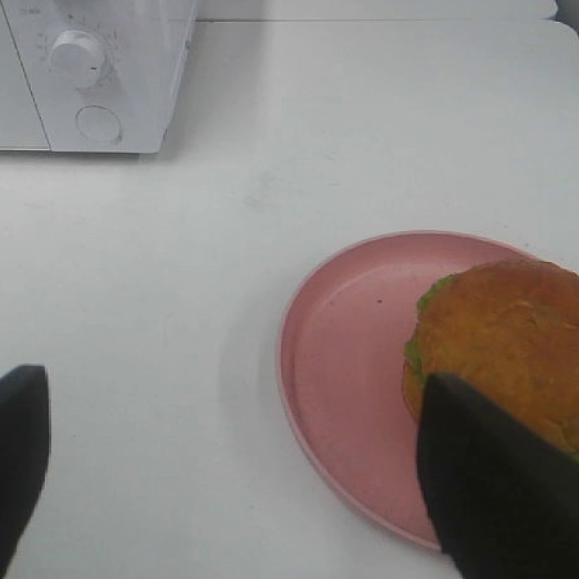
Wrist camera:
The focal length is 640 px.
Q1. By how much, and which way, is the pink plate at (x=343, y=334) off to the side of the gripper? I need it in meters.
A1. About 0.072m right, I think.

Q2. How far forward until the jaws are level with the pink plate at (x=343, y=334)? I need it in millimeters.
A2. Something like 262mm.

